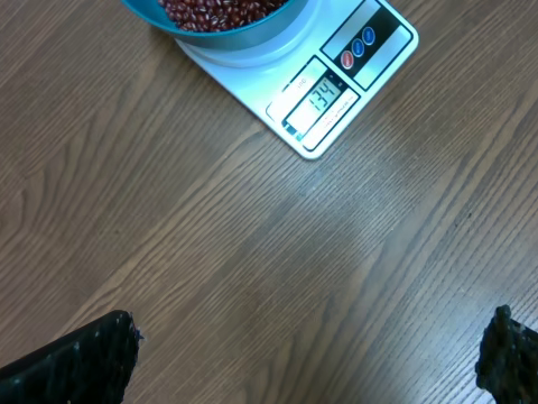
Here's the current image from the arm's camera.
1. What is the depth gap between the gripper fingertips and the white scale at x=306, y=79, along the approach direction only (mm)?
264 millimetres
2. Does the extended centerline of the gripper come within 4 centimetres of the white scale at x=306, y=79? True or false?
True
